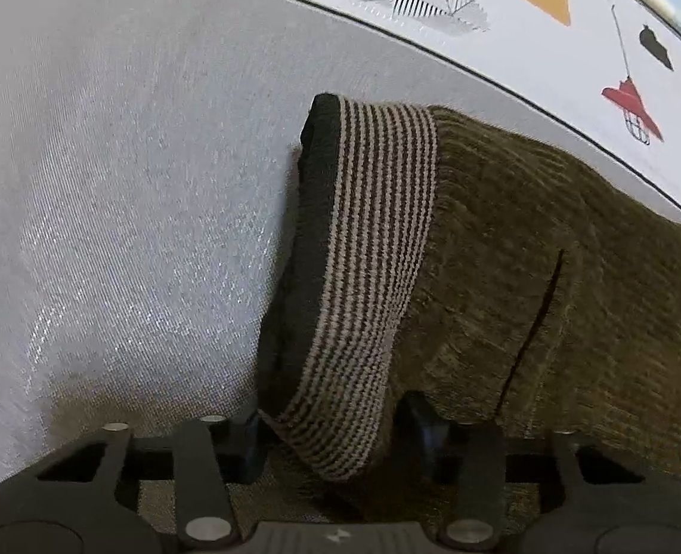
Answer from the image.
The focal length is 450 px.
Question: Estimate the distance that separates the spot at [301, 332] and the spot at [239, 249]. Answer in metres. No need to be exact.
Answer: Approx. 0.07 metres.

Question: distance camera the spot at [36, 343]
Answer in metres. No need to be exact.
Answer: Approx. 0.15 metres.

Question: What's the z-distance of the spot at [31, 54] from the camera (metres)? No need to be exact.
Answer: Approx. 0.18 metres.

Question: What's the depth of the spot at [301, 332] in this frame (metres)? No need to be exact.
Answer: Approx. 0.13 metres.

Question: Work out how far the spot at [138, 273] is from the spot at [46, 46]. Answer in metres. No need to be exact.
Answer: Approx. 0.15 metres.

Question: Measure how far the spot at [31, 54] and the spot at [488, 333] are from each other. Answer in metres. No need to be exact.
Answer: Approx. 0.27 metres.

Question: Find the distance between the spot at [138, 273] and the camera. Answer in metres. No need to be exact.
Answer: Approx. 0.17 metres.

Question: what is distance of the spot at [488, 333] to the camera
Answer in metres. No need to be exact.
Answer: Approx. 0.17 metres.

